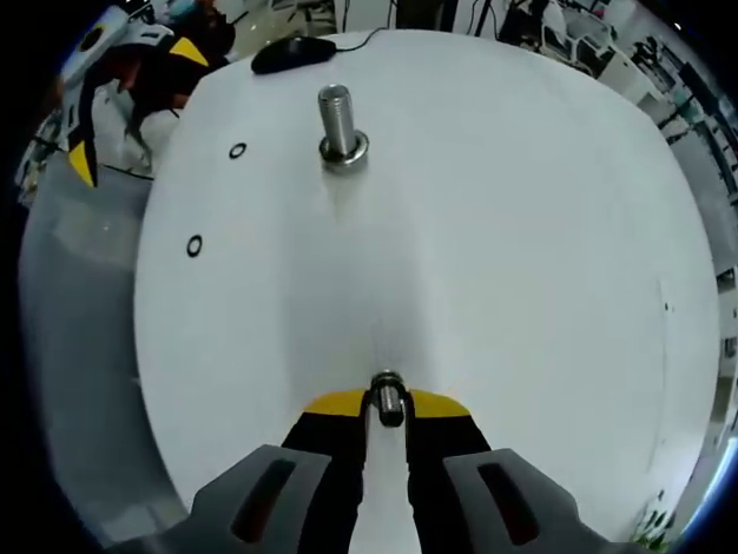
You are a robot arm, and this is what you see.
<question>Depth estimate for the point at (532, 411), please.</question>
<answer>13.1 centimetres</answer>
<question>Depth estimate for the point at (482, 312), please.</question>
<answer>14.9 centimetres</answer>
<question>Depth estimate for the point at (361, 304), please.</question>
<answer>15.4 centimetres</answer>
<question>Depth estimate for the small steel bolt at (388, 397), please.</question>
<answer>11.8 centimetres</answer>
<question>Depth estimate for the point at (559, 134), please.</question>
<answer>18.6 centimetres</answer>
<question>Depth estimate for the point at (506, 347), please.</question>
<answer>14.3 centimetres</answer>
